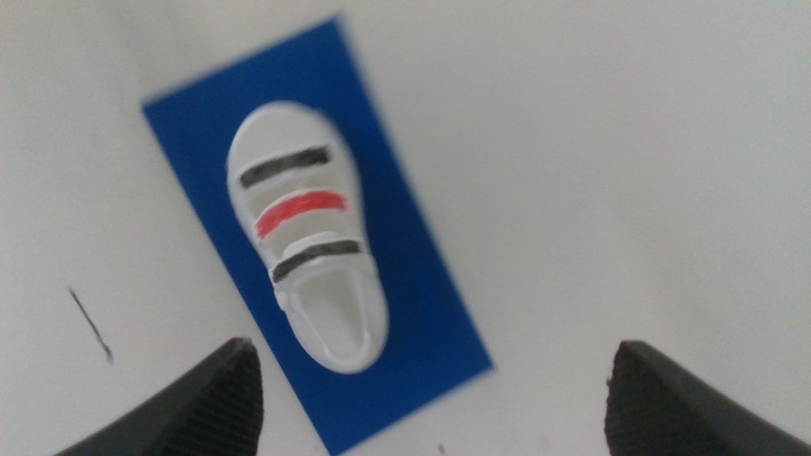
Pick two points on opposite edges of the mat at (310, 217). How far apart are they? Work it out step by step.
Real size ≈ 18.4 cm
Endpoints: (238, 62), (403, 416)
Size in pixels = √((403 − 238)² + (416 − 62)²) = 391 px
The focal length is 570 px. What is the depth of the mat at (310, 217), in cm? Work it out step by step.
Distance from the camera = focal length × real size / size in pixels = 570 × 18.4 / 391 = 26.8 cm
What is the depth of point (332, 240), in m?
0.227
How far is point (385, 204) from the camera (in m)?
0.273
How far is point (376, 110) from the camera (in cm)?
26.8
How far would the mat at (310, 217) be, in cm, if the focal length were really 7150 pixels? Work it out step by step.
Distance from the camera = focal length × real size / size in pixels = 7150 × 18.4 / 391 = 336.5 cm
